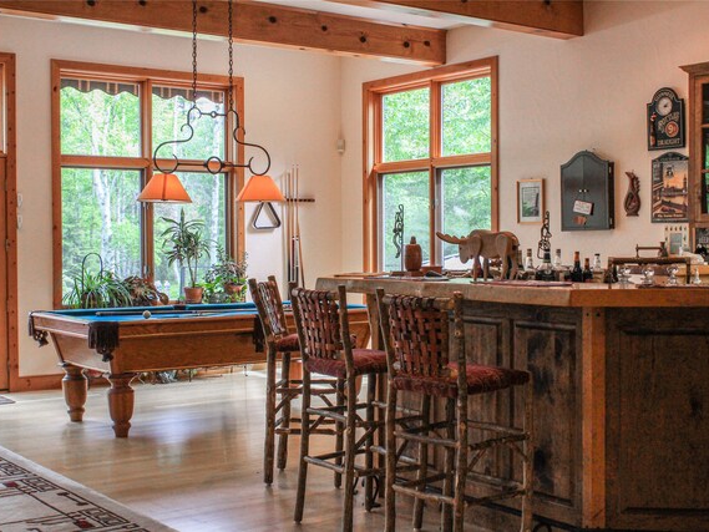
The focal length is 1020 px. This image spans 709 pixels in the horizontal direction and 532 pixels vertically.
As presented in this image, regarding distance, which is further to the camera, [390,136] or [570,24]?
[390,136]

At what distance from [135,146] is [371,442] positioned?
573 cm

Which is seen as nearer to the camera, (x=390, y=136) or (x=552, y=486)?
(x=552, y=486)

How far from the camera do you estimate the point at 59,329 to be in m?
7.38

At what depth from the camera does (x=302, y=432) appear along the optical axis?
5092 mm

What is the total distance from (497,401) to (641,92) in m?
4.04

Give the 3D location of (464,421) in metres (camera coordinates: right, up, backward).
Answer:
(0.44, -0.62, -4.10)

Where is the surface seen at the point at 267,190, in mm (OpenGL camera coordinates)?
(-697, 607, -8177)

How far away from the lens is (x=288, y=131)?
10.8 meters

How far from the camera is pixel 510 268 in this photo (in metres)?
5.04

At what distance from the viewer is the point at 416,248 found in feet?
17.9

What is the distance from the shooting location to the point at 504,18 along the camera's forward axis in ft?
25.7

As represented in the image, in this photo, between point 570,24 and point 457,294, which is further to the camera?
point 570,24

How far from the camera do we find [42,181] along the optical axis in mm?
9434

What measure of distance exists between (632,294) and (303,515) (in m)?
1.98

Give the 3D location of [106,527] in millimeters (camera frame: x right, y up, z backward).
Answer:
(-1154, -1218, -4770)

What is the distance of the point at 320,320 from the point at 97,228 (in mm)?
5461

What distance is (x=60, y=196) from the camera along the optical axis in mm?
9519

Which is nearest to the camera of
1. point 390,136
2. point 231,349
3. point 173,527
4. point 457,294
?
point 457,294

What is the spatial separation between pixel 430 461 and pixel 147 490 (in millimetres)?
1568

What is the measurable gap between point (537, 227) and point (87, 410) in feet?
13.4

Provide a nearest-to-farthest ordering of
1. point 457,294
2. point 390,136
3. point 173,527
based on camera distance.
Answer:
point 457,294 → point 173,527 → point 390,136

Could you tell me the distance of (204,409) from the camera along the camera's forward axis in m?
8.24
